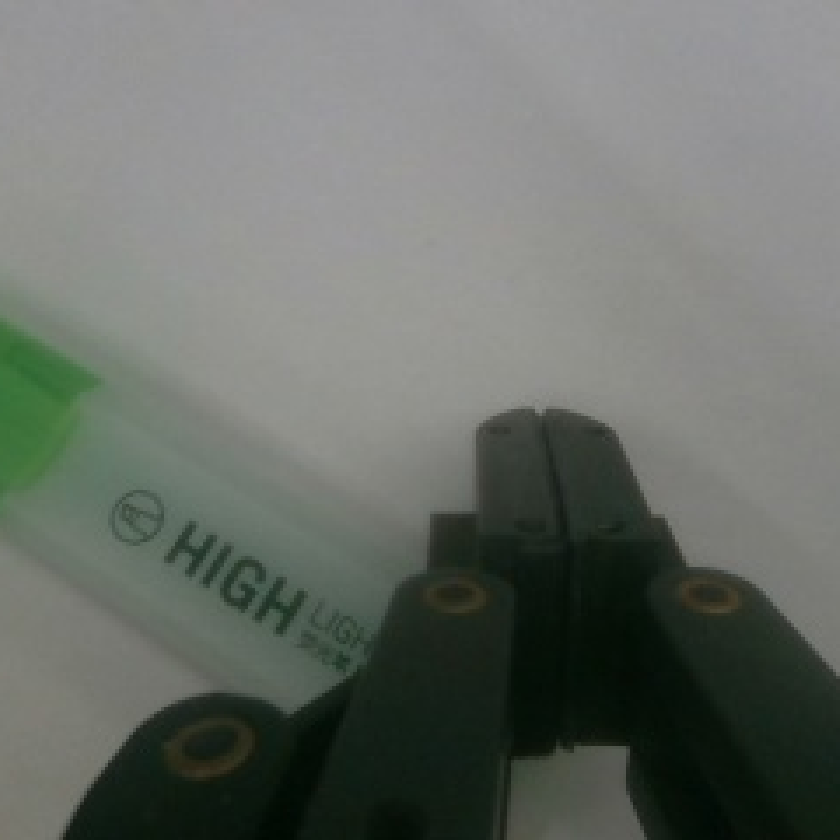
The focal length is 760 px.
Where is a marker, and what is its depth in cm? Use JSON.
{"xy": [257, 589], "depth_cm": 11.0}
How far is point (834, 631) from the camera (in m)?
0.113
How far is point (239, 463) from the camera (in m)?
0.117
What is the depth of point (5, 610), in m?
0.111
